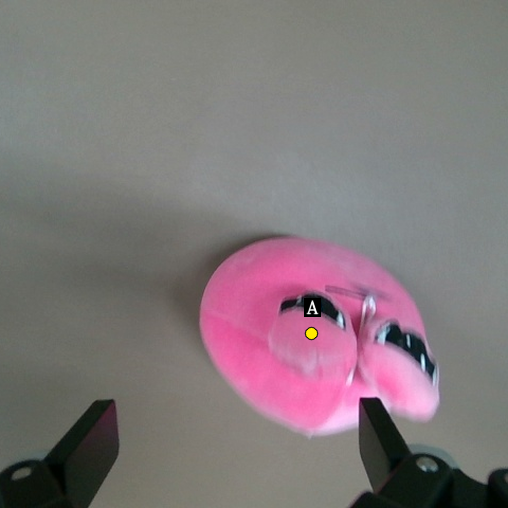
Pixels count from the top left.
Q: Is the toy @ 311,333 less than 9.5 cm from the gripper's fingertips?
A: yep
